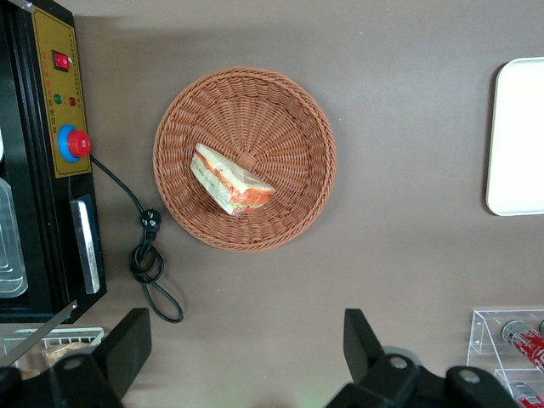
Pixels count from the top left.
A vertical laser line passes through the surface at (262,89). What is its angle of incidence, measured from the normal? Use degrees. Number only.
58
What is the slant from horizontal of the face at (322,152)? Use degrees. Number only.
61
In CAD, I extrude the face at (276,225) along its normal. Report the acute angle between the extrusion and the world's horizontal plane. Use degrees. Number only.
41
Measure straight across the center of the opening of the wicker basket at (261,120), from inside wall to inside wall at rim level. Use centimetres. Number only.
27.3
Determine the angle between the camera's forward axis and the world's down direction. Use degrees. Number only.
11
